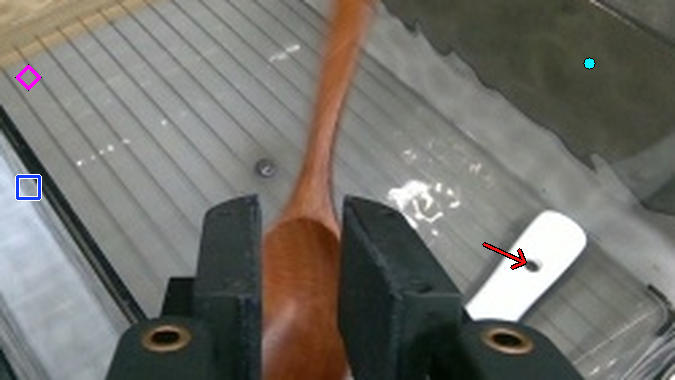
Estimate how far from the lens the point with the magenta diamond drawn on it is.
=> 9.0 inches
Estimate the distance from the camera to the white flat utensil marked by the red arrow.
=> 8.0 inches
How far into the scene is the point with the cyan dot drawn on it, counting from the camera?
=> 7.5 inches
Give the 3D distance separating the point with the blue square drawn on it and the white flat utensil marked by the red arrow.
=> 6.8 inches
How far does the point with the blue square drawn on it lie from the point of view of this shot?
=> 7.7 inches
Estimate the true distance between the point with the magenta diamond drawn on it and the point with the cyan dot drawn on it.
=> 8.1 inches
